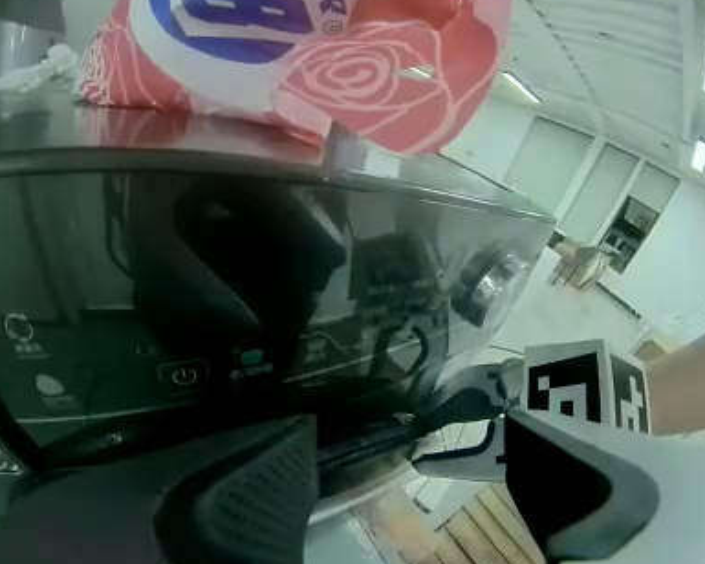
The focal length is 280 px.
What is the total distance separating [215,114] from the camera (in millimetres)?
103

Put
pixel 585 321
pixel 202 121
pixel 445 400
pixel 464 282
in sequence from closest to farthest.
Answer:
pixel 202 121 < pixel 464 282 < pixel 445 400 < pixel 585 321

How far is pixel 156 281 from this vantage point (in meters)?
0.073

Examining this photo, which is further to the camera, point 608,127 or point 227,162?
point 608,127

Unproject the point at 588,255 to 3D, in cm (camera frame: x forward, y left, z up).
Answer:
(298.7, -328.3, 39.3)

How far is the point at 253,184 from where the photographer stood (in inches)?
2.92

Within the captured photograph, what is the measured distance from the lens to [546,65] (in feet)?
8.240

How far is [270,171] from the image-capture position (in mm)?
75

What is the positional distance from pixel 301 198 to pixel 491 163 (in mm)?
5942

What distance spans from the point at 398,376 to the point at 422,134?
154mm

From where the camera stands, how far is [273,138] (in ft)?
0.314

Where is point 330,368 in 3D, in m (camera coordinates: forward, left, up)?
(0.135, 0.012, -0.043)

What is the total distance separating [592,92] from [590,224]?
234.2 centimetres

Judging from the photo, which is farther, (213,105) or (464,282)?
(464,282)

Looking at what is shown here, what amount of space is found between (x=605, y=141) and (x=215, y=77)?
5951 mm

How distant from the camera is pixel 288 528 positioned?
6.8 cm

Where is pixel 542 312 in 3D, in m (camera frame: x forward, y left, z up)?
(2.463, -1.995, -0.327)

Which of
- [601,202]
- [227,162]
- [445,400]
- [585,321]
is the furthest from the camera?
[601,202]

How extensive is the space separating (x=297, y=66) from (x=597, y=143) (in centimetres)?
591.2

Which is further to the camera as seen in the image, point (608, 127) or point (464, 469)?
point (608, 127)

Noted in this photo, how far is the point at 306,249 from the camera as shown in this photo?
9.4 centimetres

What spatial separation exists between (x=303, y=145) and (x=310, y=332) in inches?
2.89

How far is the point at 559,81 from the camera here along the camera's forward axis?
2.688 m
